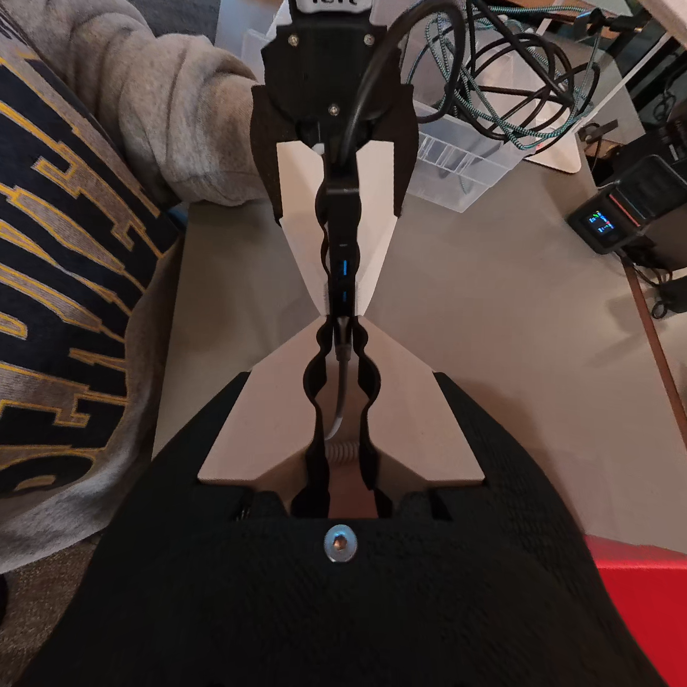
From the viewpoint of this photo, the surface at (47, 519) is 27 cm away.
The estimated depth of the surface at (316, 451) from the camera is 7 cm.
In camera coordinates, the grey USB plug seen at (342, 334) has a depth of 14 cm.
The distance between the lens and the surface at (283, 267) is 30 cm.
